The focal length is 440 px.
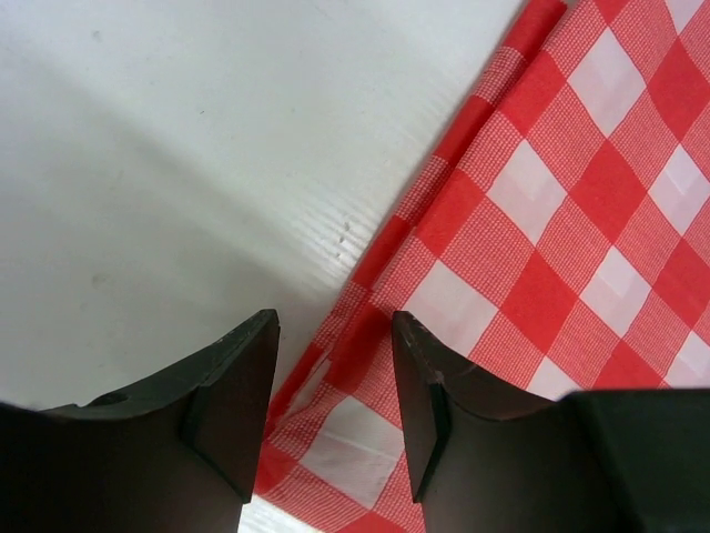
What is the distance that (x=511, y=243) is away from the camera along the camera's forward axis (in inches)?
6.45

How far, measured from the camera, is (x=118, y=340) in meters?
0.14

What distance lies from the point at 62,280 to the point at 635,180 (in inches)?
8.66

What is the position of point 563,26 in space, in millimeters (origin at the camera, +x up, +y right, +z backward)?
(94, 78, -164)

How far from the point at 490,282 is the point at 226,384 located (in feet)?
0.35

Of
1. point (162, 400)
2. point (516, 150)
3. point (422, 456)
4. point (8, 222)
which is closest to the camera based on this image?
point (162, 400)

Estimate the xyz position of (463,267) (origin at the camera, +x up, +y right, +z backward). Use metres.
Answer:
(0.002, 0.038, -0.157)

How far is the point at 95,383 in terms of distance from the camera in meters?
0.14

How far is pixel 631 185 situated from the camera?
7.19 inches

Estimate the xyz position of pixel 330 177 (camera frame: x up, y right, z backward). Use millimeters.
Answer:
(34, -10, -155)

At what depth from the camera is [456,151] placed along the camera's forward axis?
0.16 m

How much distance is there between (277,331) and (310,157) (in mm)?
62

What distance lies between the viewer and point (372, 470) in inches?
5.83

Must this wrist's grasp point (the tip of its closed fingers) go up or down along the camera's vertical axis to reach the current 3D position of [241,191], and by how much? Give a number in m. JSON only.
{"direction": "up", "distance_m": 0.044}

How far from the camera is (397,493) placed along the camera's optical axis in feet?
0.50

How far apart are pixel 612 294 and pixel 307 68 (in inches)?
6.06

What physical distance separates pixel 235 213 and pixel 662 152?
0.18 meters

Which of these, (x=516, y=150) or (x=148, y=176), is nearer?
(x=148, y=176)

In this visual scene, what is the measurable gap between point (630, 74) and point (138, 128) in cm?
18.8

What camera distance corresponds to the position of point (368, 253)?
158mm

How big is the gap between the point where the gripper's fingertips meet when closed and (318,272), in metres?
0.02

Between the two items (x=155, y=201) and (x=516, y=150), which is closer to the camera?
(x=155, y=201)

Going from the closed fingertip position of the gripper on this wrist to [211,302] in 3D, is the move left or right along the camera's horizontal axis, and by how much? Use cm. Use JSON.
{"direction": "left", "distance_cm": 4.4}

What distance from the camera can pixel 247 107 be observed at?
14.6 cm

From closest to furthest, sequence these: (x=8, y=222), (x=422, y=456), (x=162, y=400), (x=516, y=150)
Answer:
(x=162, y=400), (x=422, y=456), (x=8, y=222), (x=516, y=150)

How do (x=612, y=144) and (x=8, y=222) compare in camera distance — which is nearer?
(x=8, y=222)

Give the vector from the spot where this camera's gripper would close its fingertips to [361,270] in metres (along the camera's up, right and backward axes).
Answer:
(0.017, 0.007, -0.006)
